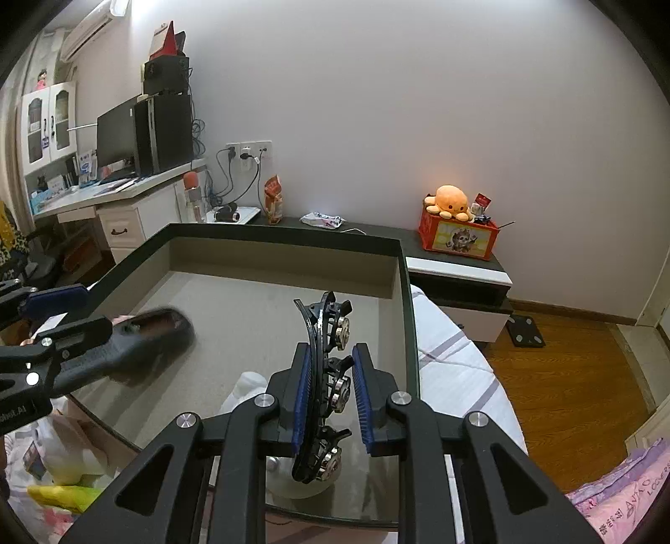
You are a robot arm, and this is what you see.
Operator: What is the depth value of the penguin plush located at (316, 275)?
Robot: No penguin plush visible.
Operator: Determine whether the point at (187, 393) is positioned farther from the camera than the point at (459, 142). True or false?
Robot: False.
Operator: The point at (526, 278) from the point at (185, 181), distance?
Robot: About 182.6 cm.
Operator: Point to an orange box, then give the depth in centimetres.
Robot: (459, 239), 94.8 cm
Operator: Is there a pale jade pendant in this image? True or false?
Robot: False.
